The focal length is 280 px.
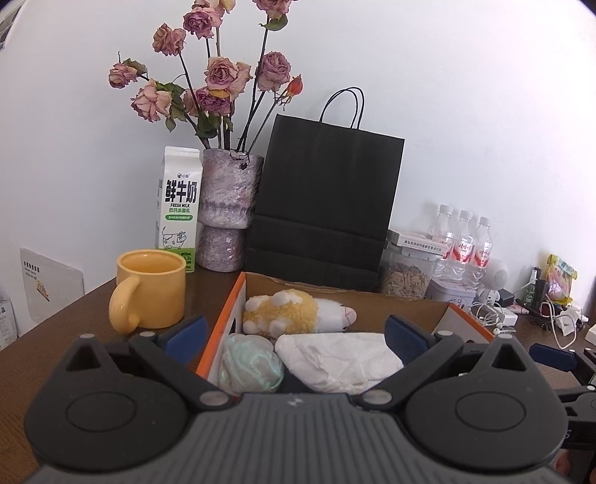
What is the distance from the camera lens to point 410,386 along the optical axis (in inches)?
2.46

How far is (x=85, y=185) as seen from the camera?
62.7cm

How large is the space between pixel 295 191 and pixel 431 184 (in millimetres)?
338

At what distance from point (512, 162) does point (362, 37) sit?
51.6 cm

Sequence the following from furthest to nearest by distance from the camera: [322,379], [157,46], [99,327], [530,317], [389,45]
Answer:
[530,317] > [389,45] > [157,46] > [99,327] > [322,379]

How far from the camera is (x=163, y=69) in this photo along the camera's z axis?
1.811 ft

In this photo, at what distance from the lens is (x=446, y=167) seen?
58.5 centimetres

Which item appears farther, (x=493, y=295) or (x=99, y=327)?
(x=493, y=295)

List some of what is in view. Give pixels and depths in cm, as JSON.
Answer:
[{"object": "black paper bag", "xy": [324, 201], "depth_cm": 51.2}, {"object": "yellow-and-white plush", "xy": [294, 311], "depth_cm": 29.1}, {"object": "white tissue wad", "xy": [341, 359], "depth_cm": 22.2}, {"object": "pale green ball", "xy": [250, 367], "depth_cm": 20.3}, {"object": "yellow mug", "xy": [149, 289], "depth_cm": 29.0}, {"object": "milk carton", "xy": [177, 209], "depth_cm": 46.4}]

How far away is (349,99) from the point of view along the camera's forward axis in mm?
557

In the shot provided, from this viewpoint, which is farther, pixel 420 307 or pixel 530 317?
pixel 530 317

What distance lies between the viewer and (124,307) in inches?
9.75

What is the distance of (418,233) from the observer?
2.048 feet

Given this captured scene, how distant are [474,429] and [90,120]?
93.9 cm

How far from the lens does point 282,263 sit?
537 mm

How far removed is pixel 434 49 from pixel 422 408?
788mm

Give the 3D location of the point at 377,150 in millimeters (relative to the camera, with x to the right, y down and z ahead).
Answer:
(151, -183, 484)

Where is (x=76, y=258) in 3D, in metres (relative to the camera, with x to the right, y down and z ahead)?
(-0.699, 0.030, 0.678)
